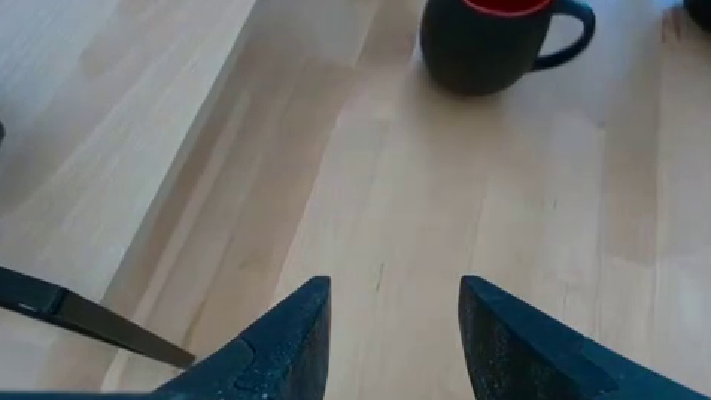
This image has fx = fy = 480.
From the end effector fingertips to the dark mug at <488, 52> it is 31.5 cm.
